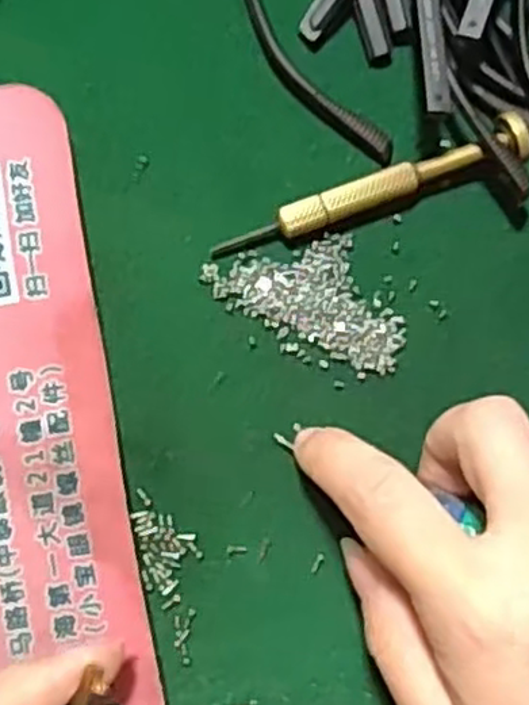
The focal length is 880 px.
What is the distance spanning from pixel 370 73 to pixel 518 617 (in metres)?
0.156

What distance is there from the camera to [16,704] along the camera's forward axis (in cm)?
20.0

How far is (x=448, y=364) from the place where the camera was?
259 millimetres

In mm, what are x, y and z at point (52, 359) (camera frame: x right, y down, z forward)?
(-58, 2, 240)

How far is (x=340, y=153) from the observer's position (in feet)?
0.836

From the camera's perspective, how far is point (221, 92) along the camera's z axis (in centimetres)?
25.1

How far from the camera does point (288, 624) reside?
25.4 cm

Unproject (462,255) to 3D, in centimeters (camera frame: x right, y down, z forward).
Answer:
(5.9, -2.9, 26.1)

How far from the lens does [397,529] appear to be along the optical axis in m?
0.208

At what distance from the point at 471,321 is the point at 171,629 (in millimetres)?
124

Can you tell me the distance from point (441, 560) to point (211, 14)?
0.162 metres

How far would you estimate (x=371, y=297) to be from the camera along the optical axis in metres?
0.256

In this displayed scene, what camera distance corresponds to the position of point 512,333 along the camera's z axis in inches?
10.36

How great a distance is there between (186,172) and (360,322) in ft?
0.218

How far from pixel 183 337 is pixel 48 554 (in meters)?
0.070

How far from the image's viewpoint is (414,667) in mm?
216

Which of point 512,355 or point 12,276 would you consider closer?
point 12,276

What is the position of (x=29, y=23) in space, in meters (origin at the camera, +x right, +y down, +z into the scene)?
(-0.067, -0.093, 0.244)

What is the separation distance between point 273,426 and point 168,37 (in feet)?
0.380
